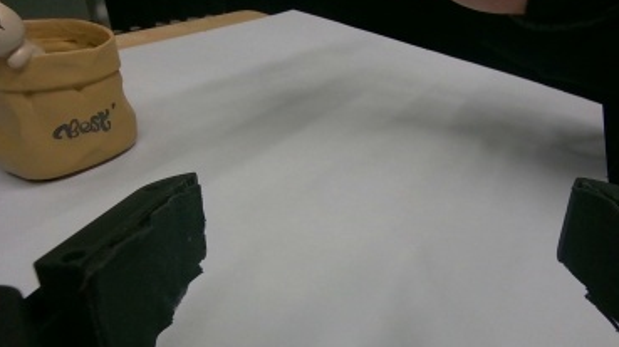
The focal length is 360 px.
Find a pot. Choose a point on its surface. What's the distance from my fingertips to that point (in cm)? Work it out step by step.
Where the fingertips would meet: pixel (380, 197), depth ≈ 11.2 cm
Pot: pixel (61, 101), depth ≈ 20.6 cm
Ahead = object depth − fingertip depth = 20.6 − 11.2 = 9.4 cm
Right of the fingertips ≈ -17.3 cm
Down from the fingertips ≈ -4.9 cm
Straight-line distance = √(ahead² + right² + down²) = √(9.4² + (-17.3)² + (-4.9)²) = 20.3 cm
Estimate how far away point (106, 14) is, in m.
1.410
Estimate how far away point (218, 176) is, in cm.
25.1
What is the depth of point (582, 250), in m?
0.081
